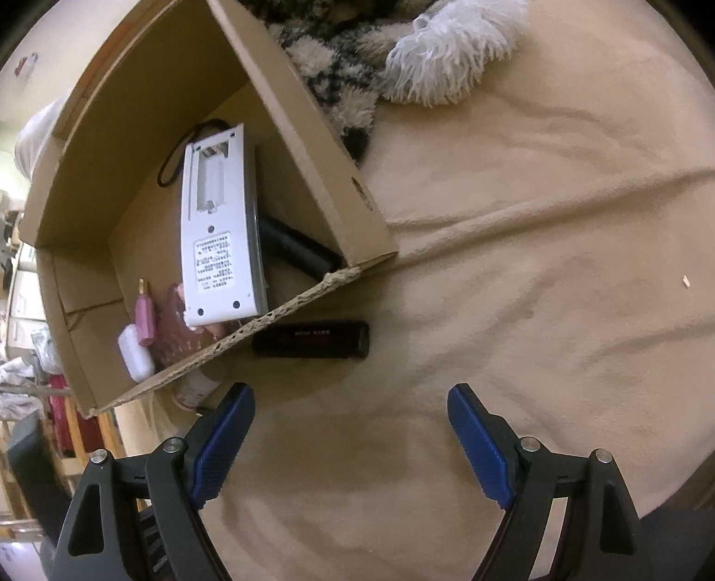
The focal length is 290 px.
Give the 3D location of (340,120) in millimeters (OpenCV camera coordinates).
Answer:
(-10, -107, 155)

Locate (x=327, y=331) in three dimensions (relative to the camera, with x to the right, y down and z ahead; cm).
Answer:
(-1.7, 2.3, 15.5)

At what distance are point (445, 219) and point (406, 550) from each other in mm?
194

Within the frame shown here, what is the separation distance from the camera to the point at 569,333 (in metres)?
0.11

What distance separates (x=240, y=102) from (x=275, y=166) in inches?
2.81

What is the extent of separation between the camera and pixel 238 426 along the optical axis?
8.9 centimetres

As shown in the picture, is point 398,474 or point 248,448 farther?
point 248,448

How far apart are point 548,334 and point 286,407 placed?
15.5 centimetres

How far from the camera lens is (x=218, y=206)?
0.460 feet

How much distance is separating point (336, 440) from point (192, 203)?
16.2cm

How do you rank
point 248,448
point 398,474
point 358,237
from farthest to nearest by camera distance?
point 248,448 > point 398,474 > point 358,237

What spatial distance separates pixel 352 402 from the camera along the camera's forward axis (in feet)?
0.48

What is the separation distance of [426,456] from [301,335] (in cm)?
9.7

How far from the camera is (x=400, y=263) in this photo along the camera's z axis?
0.488 feet

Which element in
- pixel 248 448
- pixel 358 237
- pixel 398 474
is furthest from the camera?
pixel 248 448

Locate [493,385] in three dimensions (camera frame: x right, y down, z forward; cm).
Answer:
(6.6, 4.5, 12.1)

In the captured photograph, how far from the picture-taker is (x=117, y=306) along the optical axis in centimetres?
22.5

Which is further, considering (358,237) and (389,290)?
(389,290)

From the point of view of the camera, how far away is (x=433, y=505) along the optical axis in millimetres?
116

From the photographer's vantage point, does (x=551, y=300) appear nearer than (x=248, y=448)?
Yes

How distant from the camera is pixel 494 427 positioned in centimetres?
7.7

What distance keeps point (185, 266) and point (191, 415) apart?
0.14 m

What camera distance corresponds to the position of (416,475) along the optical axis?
0.12 metres
